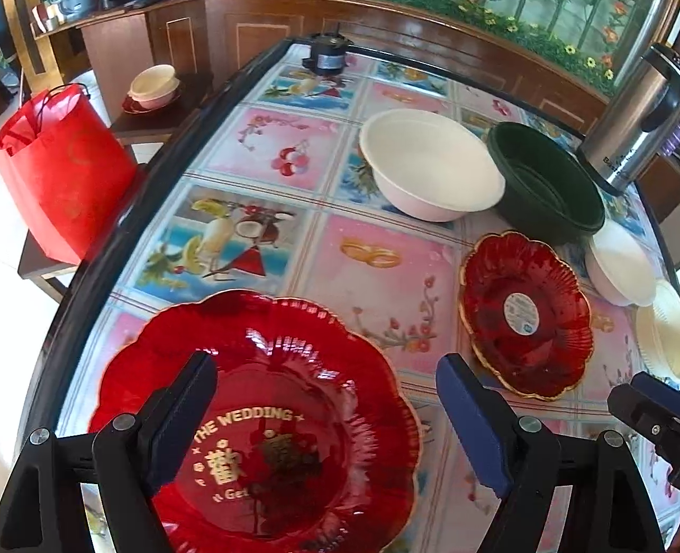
As seen in the photo, which lies farther from the camera: the table at <278, 157> or the point at <72, 366>?
Answer:
the table at <278, 157>
The red bag at <66, 167> — depth?
Answer:
approximately 0.365 m
Distance of the point at <568, 370> from the lens?
Answer:
approximately 0.235 m
How far from the camera would you say the point at <125, 264> is?
Answer:
approximately 0.244 m
Estimate how far from the lens the point at <302, 354> is.
Answer:
approximately 0.213 m
Can you tell how much farther the camera is from the point at <212, 110> than from the point at <198, 482>?
Answer:
approximately 0.186 m
How far apart, point to point, are the point at <72, 366> and the point at <380, 381>?
Answer:
approximately 0.240 m
